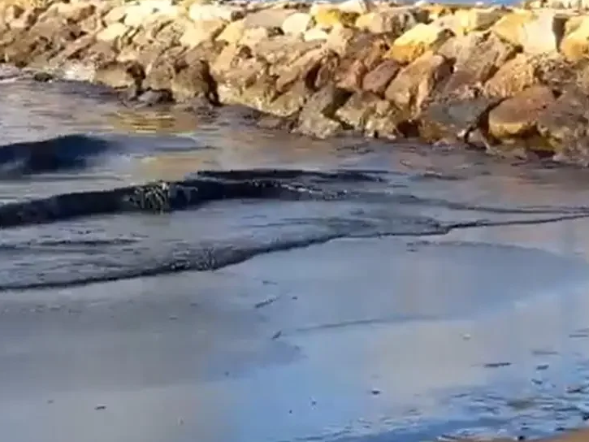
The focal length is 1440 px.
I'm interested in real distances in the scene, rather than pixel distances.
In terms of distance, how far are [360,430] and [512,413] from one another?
0.74 meters

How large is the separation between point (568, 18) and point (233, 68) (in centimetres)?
644

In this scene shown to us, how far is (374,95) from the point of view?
21.9 metres

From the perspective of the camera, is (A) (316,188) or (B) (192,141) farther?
(B) (192,141)

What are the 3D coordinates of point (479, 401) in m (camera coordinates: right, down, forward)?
(0.88, 0.86, 6.85)

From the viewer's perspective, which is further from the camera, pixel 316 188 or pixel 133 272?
pixel 316 188

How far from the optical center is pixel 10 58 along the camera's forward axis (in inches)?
1338

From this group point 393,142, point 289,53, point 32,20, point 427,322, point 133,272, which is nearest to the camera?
point 427,322

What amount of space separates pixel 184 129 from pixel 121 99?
5.12 m

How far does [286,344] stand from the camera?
8323 millimetres

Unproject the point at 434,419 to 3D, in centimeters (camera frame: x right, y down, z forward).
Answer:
(64, 90, 655)

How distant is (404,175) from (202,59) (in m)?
10.7

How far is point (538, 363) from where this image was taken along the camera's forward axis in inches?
299

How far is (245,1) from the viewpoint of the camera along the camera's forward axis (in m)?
35.0

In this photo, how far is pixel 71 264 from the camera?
11.0 m

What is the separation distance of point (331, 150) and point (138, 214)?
599 cm

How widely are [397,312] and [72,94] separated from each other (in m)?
20.0

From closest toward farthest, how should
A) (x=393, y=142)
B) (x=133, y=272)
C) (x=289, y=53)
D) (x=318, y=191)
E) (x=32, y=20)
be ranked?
(x=133, y=272) → (x=318, y=191) → (x=393, y=142) → (x=289, y=53) → (x=32, y=20)

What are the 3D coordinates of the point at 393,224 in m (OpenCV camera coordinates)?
(0.91, 0.03, 13.27)

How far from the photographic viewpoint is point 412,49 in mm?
22791

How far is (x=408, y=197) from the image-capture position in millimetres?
15244

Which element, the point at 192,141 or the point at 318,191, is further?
the point at 192,141

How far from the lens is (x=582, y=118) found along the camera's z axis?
18.4 m
